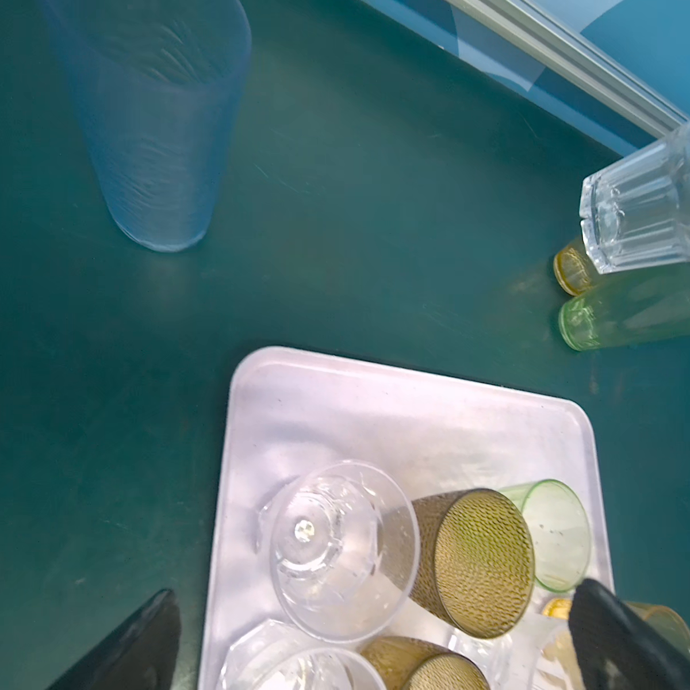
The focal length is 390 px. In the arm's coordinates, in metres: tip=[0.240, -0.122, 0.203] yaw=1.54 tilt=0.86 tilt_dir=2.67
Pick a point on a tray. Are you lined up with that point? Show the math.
Tray: at (318, 410)
Going straight down, the gripper lands at: (241, 543)
Offset right in the picture ≈ 0.048 m
Offset up in the picture ≈ 0.086 m
Picture right, in the arm's axes = (cos(yaw), sin(yaw)) = (cos(1.54), sin(1.54)) = (0.031, 1.000)
Picture up, in the arm's axes = (-sin(yaw), cos(yaw)) = (-1.000, 0.031)
Move = offset right × picture right + offset up × picture up = 0.048 × (0.031, 1.000) + 0.086 × (-1.000, 0.031) = (-0.085, 0.051) m
Goal = tip + move = (0.240, -0.122) + (-0.085, 0.051) = (0.155, -0.071) m
Length of the move = √((-0.085)² + 0.051²) = 0.099 m
Lined up (within 0.02 m)? 0.099 ≥ 0.02, so no
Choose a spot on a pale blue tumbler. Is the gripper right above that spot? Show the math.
Pale blue tumbler: at (164, 94)
Going straight down, the gripper lands at: (241, 543)
Offset right in the picture ≈ -0.067 m
Offset up in the picture ≈ 0.171 m
Picture right, in the arm's axes = (cos(yaw), sin(yaw)) = (cos(1.54), sin(1.54)) = (0.031, 1.000)
Picture up, in the arm's axes = (-sin(yaw), cos(yaw)) = (-1.000, 0.031)
Move = offset right × picture right + offset up × picture up = -0.067 × (0.031, 1.000) + 0.171 × (-1.000, 0.031) = (-0.173, -0.062) m
Goal = tip + move = (0.240, -0.122) + (-0.173, -0.062) = (0.067, -0.184) m
Length of the move = √((-0.173)² + (-0.062)²) = 0.184 m
Lined up (within 0.02 m)? 0.184 ≥ 0.02, so no
